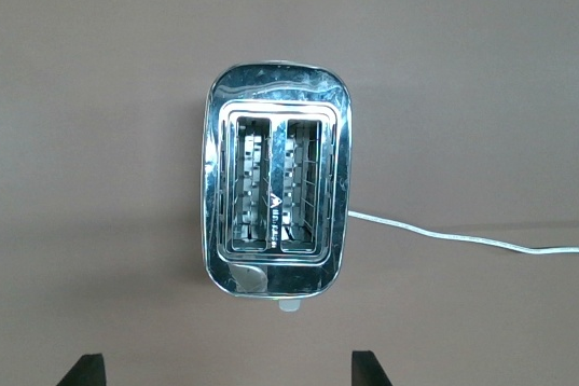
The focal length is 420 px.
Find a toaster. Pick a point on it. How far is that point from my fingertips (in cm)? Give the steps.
Where the fingertips would meet: pixel (228, 359), depth ≈ 16.4 cm
Toaster: pixel (277, 192), depth ≈ 44.2 cm
Ahead = object depth − fingertip depth = 44.2 − 16.4 = 27.8 cm
Right of the fingertips ≈ 3.3 cm
Down from the fingertips ≈ -7.6 cm
Straight-line distance = √(ahead² + right² + down²) = √(27.8² + 3.3² + (-7.6)²) = 29.0 cm
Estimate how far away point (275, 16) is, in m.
0.58
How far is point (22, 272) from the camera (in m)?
0.62
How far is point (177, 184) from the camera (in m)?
0.61
